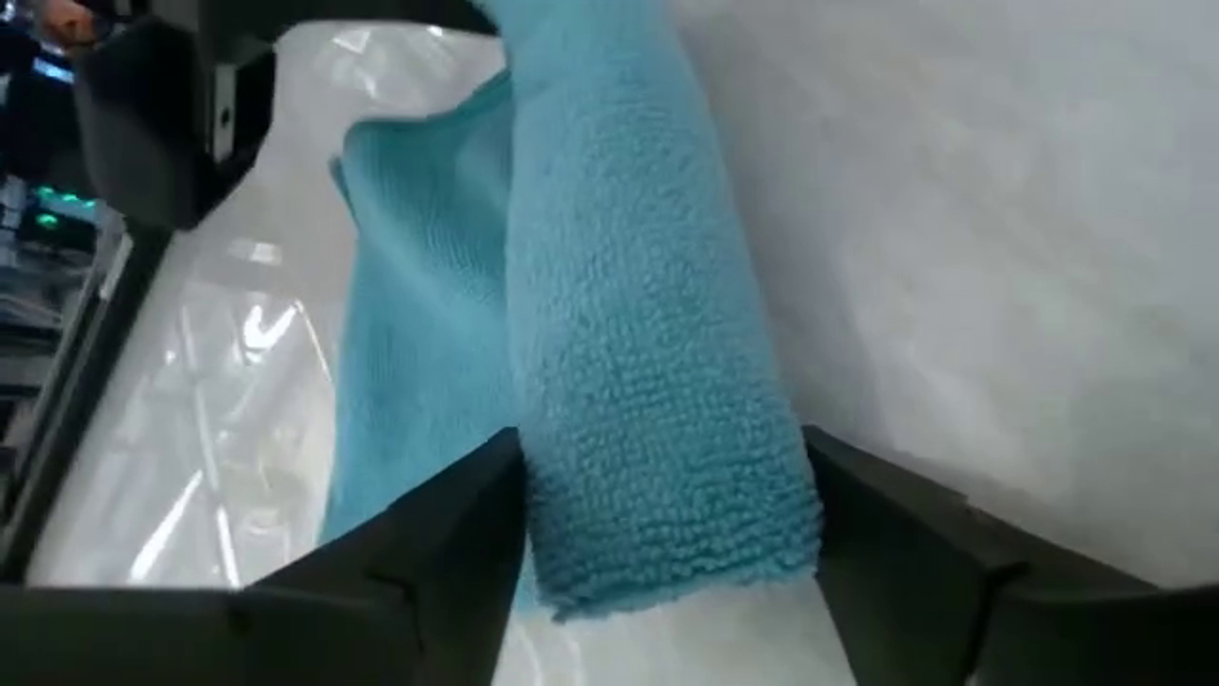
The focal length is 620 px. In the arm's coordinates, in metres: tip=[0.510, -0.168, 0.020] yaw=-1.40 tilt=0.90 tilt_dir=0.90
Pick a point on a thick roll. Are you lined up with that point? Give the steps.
Thick roll: pixel (648, 343)
Spot straight below the gripper: (671, 455)
Gap right in the picture ≈ 0.010 m (as if seen from straight overhead; perspective puts the point's pixel left of the landing spot)
Gap up in the picture ≈ 0.015 m
Picture right, in the arm's axes = (cos(yaw), sin(yaw)) = (cos(-1.40), sin(-1.40)) = (0.170, -0.985)
Picture up, in the arm's axes = (-sin(yaw), cos(yaw)) = (0.985, 0.170)
Move = gap right · picture right + gap up · picture up = 0.010 · (0.170, -0.985) + 0.015 · (0.985, 0.170) = (0.016, -0.007) m
New position = tip + move = (0.510, -0.168) + (0.016, -0.007) = (0.526, -0.175) m
Length of the move = √(0.016² + (-0.007)²) = 0.017 m
Lined up (within 0.02 m)? 0.017 < 0.02, so yes
